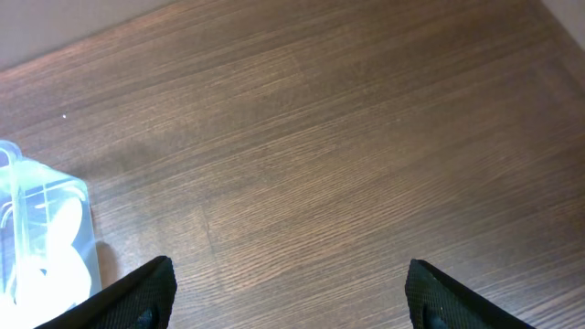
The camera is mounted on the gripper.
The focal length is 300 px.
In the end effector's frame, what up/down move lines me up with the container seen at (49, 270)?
Shift 16.0 centimeters down.
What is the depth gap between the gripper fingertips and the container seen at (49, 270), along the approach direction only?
16.0 centimeters from the fingertips.
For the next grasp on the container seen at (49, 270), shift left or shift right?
I'd say left.
